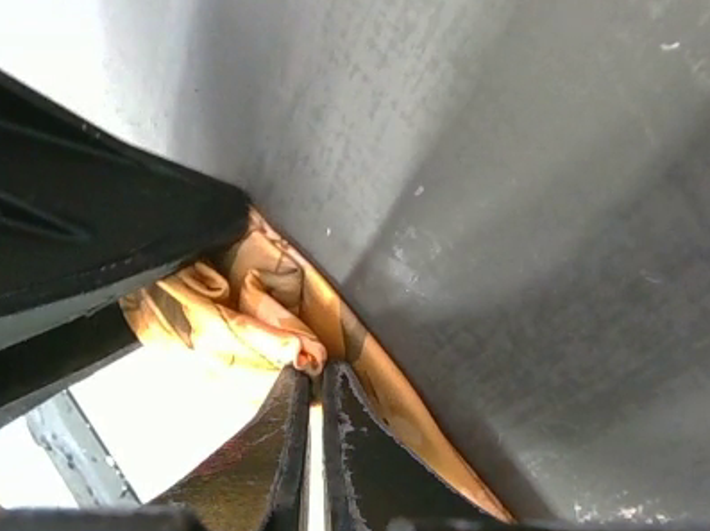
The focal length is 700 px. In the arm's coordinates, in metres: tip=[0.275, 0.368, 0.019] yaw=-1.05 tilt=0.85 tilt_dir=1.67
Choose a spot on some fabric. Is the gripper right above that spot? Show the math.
Fabric: at (256, 310)
Spot straight below the gripper: (339, 365)
Gap right in the image ≈ -0.011 m
Gap up in the image ≈ 0.015 m
Image right, in the arm's axes = (cos(yaw), sin(yaw)) = (cos(-1.05), sin(-1.05)) = (0.498, -0.867)
Image up, in the arm's axes = (-sin(yaw), cos(yaw)) = (0.867, 0.498)
Move = gap right · image right + gap up · image up = -0.011 · (0.498, -0.867) + 0.015 · (0.867, 0.498) = (0.008, 0.017) m
Target = tip + move = (0.275, 0.368) + (0.008, 0.017) = (0.283, 0.385) m
Length of the move = √(0.008² + 0.017²) = 0.019 m
Lined up (within 0.02 m)? 0.019 < 0.02, so yes
